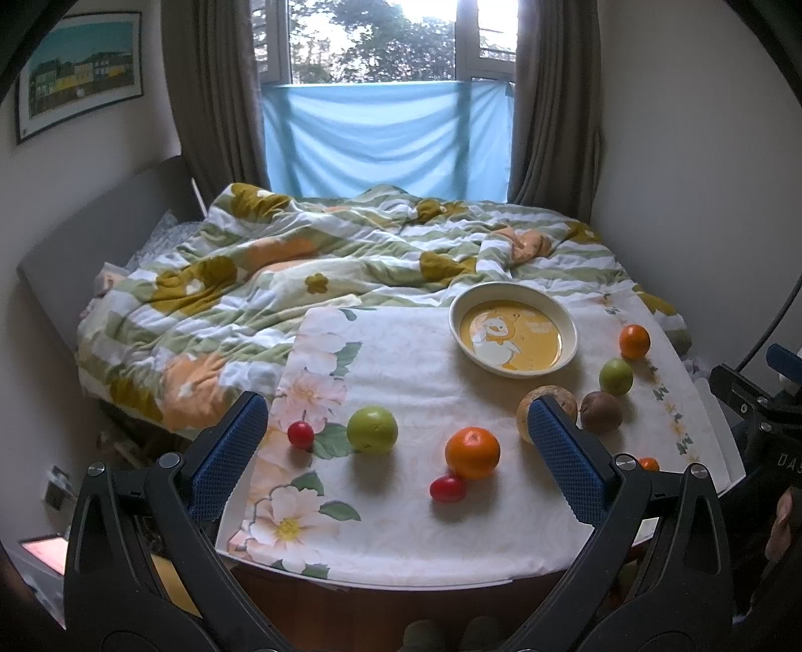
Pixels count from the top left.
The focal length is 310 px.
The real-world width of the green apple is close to 5.3 cm.
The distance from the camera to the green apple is 29.2 cm.
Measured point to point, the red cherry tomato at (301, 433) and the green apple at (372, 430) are 8.7 cm apart.
